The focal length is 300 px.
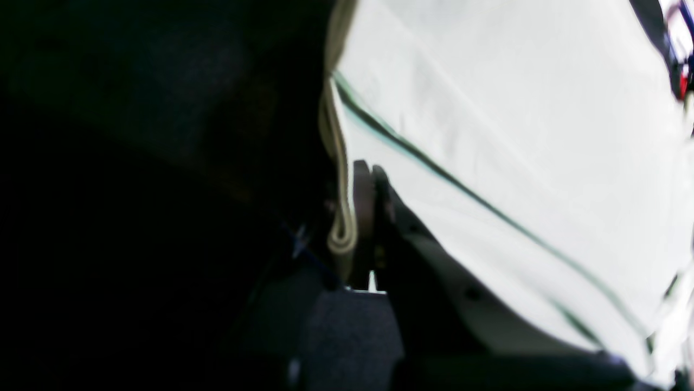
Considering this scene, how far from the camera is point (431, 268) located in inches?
2.73

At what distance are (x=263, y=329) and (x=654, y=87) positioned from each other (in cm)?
43.2

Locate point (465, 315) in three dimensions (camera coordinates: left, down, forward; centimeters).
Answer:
(-2.2, 2.3, 5.7)

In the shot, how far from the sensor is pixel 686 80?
1.099 ft

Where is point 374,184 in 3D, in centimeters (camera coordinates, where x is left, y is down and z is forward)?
(-0.8, -0.5, 10.5)

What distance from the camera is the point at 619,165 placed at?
0.822 ft

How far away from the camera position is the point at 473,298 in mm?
61

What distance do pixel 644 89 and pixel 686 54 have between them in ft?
0.435

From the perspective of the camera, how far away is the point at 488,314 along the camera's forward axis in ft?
0.189

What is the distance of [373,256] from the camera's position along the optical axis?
0.327 ft

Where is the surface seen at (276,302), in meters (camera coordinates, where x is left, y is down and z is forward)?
(0.016, 0.022, 0.064)

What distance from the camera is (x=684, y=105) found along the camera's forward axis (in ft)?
1.080

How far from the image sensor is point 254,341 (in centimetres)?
5.5

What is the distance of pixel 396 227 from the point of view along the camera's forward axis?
0.283 ft

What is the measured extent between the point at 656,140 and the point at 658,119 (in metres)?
0.027

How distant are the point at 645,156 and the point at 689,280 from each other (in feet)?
0.573
